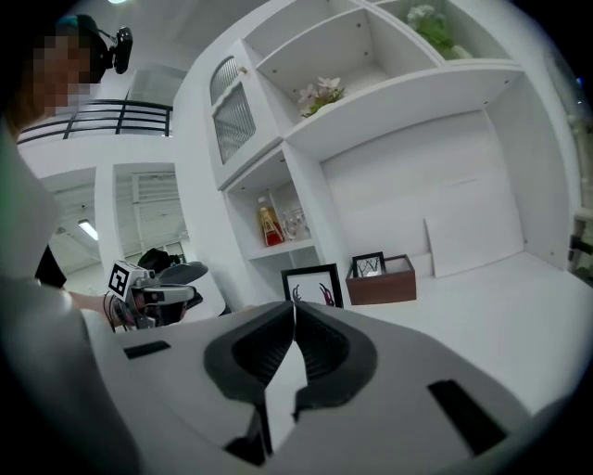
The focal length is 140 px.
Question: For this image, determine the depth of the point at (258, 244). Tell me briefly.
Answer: The distance from the camera to the point at (258, 244) is 51cm.

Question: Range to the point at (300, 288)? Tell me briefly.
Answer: The point at (300, 288) is at a depth of 34cm.

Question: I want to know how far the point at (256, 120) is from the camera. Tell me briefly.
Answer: In camera coordinates, the point at (256, 120) has a depth of 30cm.

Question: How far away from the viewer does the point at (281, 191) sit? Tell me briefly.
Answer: The point at (281, 191) lies at roughly 60cm from the camera.

